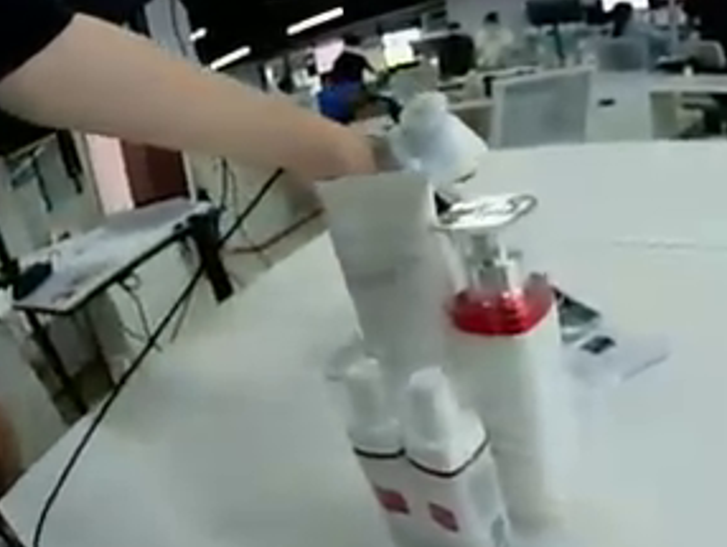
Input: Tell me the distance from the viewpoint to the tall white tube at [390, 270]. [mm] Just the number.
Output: 235
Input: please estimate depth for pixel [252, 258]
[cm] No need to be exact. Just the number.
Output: 374
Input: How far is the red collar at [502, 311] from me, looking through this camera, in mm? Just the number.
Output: 208
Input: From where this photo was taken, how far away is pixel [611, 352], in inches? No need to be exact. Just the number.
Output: 14
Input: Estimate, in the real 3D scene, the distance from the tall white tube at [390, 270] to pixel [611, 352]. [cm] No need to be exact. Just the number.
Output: 22
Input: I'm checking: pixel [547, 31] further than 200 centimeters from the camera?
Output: yes
